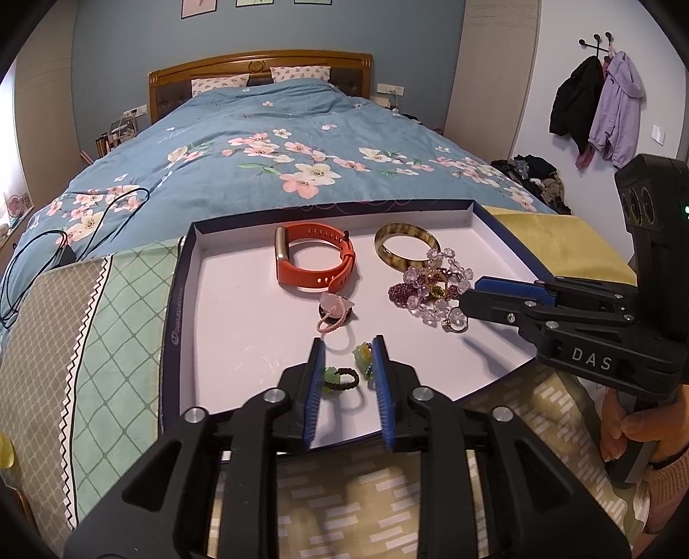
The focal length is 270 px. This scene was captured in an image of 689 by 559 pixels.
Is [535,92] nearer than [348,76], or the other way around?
[535,92]

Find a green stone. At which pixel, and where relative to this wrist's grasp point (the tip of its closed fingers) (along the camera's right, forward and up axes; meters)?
[345,379], offset (-0.001, 0.015, -0.024)

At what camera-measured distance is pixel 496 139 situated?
1656 mm

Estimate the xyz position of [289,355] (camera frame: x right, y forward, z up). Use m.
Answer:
(-0.035, 0.153, -0.047)

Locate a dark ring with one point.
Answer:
[334, 314]

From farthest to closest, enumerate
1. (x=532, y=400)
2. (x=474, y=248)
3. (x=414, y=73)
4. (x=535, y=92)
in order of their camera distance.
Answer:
(x=414, y=73)
(x=535, y=92)
(x=474, y=248)
(x=532, y=400)

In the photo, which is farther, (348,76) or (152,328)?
(348,76)

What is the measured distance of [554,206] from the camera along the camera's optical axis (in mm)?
1178

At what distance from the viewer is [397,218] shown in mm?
258

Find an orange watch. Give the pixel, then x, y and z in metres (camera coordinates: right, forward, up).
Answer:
(317, 260), at (-0.025, 0.216, 0.013)

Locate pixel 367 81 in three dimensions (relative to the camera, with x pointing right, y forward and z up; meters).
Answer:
(0.161, 1.716, 1.580)

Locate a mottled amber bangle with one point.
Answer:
(407, 250)

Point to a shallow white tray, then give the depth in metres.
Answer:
(241,301), 0.179 metres

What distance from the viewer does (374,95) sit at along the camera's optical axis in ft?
6.186

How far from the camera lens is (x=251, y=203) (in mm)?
396

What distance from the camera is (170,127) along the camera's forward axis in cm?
94.8

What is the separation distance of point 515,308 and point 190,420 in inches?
6.21

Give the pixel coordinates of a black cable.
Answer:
(66, 254)

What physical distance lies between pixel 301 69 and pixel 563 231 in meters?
1.905

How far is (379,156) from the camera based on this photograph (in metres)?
0.744

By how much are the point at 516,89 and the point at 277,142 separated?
6.151ft

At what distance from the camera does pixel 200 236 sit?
202 mm

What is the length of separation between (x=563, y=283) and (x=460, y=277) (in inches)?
3.49
